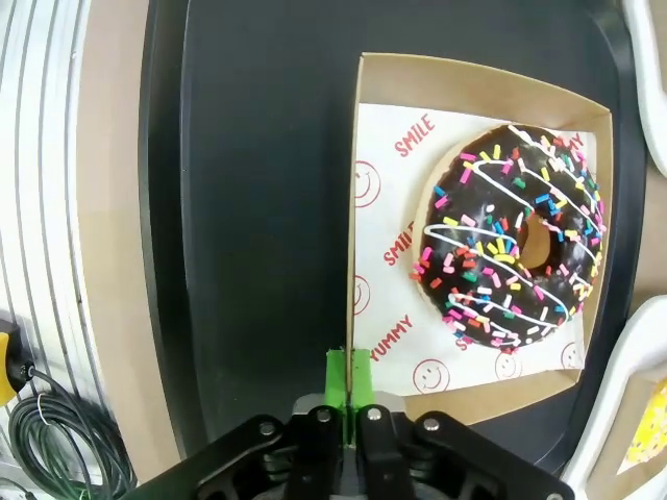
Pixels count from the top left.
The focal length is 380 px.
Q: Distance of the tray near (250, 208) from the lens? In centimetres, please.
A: Roughly 15.2 centimetres.
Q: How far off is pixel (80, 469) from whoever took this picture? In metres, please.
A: Roughly 0.300 metres.
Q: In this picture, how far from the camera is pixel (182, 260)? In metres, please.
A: Roughly 0.151 metres.
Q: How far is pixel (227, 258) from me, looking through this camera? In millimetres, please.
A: Roughly 155 millimetres.
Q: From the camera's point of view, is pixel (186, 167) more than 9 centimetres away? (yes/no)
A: Yes.
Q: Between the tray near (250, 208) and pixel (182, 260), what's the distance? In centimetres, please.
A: Roughly 3.7 centimetres.
